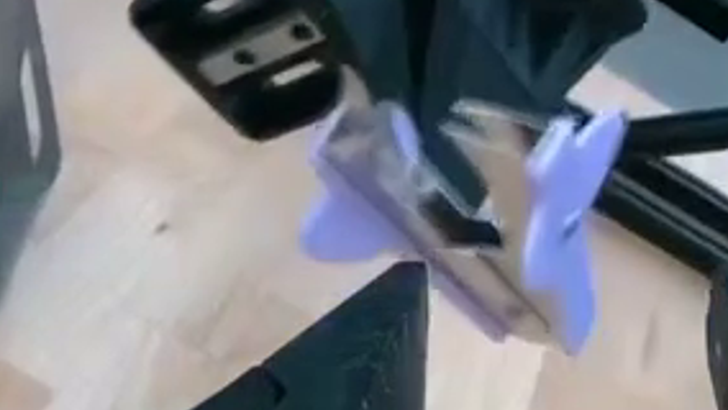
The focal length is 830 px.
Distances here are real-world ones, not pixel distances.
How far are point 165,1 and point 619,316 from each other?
0.358 meters

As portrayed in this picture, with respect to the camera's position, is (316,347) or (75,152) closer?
(316,347)

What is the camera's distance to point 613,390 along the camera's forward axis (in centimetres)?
45.0

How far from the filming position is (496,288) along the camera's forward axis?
5.37 inches

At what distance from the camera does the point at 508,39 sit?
0.166 metres

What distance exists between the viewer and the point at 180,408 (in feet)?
1.175

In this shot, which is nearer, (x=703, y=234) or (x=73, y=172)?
(x=73, y=172)

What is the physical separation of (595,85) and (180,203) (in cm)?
35.9

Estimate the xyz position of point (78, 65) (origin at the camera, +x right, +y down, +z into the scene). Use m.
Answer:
(-0.149, -0.075, 0.460)

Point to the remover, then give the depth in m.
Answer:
[562, 213], 0.121 m

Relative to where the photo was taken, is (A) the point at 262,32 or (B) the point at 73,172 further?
(B) the point at 73,172

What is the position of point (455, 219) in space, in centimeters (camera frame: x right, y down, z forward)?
(1.5, 0.2, 13.3)

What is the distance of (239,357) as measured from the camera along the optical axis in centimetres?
38.3

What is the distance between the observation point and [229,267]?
1.349 feet

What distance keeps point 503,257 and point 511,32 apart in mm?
60

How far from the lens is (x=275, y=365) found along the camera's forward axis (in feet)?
0.261

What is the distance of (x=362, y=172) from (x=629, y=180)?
47.0 centimetres

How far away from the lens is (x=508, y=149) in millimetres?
122
